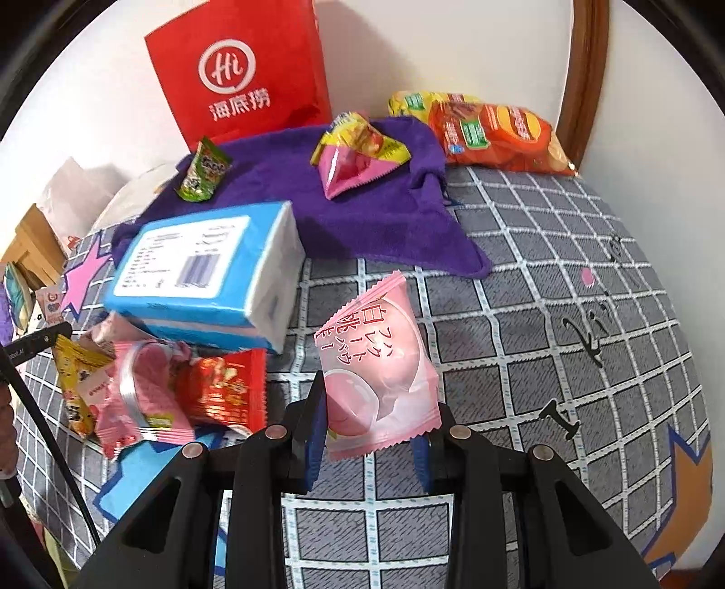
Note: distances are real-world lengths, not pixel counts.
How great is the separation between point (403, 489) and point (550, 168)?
37.7 centimetres

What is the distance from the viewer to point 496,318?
0.176m

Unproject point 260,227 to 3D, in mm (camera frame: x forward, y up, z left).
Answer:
(158, 50, 66)

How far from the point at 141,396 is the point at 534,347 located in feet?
0.795

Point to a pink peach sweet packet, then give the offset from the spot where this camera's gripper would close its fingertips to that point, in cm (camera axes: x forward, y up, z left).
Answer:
(380, 362), offset (-3.6, 1.8, -0.3)

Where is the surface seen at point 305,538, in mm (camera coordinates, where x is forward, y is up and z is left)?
(110, -123, 34)

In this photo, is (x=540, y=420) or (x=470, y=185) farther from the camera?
(x=470, y=185)

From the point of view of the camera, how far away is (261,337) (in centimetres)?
15.2

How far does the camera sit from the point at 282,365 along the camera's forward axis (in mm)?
170

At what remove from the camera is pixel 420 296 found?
193 mm

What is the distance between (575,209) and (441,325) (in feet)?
0.794

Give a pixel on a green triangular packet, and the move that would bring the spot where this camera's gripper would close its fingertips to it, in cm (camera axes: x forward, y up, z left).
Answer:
[204,170], offset (13.7, 20.5, 20.1)

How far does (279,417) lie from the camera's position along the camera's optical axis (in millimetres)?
152

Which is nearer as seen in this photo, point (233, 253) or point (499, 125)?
point (233, 253)

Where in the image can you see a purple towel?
[362,212]

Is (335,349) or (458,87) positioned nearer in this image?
(335,349)

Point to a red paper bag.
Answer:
[239,73]

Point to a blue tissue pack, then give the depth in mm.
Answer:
(204,276), 142 mm

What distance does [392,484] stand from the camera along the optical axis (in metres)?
0.127

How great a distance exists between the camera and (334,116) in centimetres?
40.7

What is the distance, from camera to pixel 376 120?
301mm

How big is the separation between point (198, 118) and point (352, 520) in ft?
1.608

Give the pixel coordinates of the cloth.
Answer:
(543,317)
